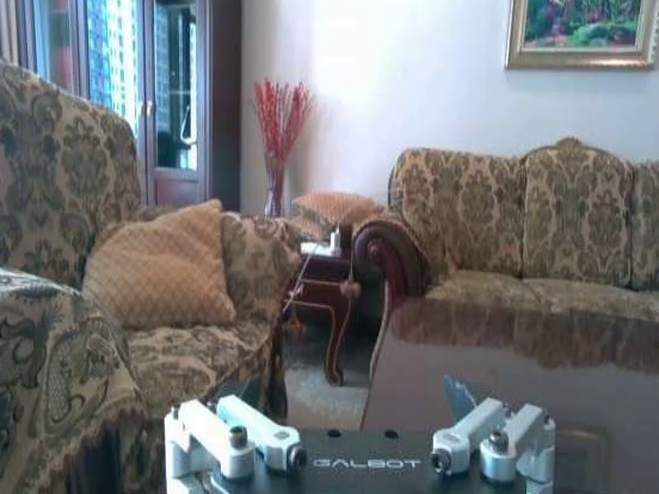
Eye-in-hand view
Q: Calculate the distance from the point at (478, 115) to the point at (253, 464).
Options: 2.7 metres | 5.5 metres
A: 2.7 metres
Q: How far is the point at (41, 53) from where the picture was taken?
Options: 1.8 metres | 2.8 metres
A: 2.8 metres
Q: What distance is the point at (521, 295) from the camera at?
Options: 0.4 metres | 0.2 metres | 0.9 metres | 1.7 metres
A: 1.7 metres
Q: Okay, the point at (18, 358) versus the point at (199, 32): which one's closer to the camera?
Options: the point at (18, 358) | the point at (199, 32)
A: the point at (18, 358)
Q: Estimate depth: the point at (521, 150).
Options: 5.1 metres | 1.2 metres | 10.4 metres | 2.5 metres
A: 2.5 metres
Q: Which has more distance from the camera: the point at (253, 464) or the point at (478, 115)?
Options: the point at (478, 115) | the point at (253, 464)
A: the point at (478, 115)
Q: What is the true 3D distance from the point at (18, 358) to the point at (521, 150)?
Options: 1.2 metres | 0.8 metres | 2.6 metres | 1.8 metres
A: 2.6 metres
